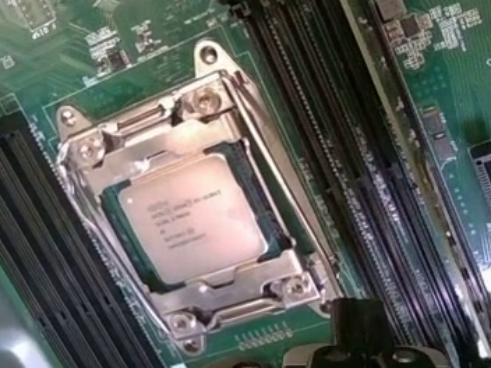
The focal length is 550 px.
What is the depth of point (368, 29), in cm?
15.0
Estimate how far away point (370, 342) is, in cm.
11.9
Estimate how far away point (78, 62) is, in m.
0.180
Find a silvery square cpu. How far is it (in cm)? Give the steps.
Pixel: (194, 220)
Edge pixels: (167, 168), (217, 272)
Size in pixels = √((217 - 167)² + (272 - 168)²) = 115 px
Physical size ≈ 4.0 cm
Distance = focal length · physical size / size in pixels = 550 · 4.0 / 115 = 19.1 cm
